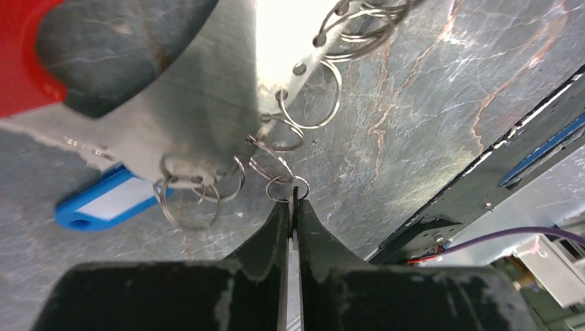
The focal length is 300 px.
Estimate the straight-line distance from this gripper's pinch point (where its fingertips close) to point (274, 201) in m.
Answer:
0.015

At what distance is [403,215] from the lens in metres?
0.249

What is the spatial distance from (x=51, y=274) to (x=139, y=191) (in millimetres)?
78

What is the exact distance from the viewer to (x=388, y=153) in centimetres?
16.0

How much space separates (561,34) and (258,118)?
13.9cm

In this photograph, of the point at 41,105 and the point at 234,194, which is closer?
the point at 41,105

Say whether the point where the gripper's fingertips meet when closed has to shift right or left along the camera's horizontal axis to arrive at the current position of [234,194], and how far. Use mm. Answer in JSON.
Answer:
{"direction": "left", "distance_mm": 28}

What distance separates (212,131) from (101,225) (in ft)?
0.222

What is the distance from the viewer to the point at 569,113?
19.7cm

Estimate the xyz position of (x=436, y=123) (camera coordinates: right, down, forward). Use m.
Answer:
(0.072, -0.022, 0.153)

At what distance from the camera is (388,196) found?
208 millimetres

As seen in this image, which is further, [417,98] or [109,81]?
[417,98]

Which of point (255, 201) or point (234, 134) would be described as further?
point (255, 201)

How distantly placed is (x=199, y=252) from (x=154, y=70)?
0.124m

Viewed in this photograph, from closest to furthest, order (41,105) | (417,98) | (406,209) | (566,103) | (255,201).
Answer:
(41,105), (417,98), (255,201), (566,103), (406,209)

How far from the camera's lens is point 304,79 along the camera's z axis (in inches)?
3.86

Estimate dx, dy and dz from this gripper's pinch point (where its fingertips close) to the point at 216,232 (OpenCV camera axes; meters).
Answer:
(-0.043, 0.018, 0.016)

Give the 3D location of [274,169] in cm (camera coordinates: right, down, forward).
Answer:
(-1.1, 0.1, 13.8)

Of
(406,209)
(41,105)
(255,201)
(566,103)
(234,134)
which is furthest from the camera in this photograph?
(406,209)

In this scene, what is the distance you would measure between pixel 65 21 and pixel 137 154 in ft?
0.143

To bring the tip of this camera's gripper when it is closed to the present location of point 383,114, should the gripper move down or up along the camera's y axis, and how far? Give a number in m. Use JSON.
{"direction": "up", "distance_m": 0.042}

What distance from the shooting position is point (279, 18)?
0.080 meters

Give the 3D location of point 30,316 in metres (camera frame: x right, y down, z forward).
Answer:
(-0.151, 0.085, 0.168)

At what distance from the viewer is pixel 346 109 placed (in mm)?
122

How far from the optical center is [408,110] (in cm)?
13.6

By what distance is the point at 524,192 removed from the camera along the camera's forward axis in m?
0.314
